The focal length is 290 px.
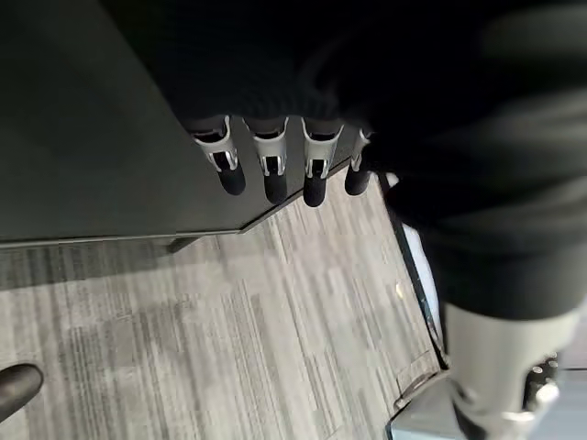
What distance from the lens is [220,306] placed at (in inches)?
27.63

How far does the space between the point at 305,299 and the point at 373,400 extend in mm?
424

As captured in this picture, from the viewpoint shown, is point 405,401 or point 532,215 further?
point 405,401

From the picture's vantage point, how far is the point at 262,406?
712mm

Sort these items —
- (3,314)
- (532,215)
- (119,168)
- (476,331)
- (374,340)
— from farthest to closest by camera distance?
(374,340), (3,314), (119,168), (476,331), (532,215)

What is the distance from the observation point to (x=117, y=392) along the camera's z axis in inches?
20.86

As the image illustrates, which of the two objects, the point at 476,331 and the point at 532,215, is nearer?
the point at 532,215

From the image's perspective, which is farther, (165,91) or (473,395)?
(473,395)

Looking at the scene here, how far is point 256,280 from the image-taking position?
787mm

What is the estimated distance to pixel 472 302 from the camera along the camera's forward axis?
0.256 ft

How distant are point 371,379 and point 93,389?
2.597 feet

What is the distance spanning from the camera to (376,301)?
1076 mm

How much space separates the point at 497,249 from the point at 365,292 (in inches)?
40.31

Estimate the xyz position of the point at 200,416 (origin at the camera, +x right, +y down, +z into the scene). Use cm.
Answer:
(-21.2, 38.3, 61.2)

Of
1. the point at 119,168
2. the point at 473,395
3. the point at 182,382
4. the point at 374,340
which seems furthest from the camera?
the point at 374,340

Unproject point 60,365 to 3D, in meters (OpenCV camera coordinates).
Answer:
(-0.412, 0.221, 0.492)

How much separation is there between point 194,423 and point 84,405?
0.210 meters

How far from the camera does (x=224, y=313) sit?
27.69 inches

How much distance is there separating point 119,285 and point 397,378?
952 millimetres

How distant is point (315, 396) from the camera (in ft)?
2.696

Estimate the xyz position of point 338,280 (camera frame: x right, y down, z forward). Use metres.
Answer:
(0.135, 0.152, 0.984)

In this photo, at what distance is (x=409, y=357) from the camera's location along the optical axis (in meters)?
1.112

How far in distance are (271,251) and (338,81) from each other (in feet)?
2.589
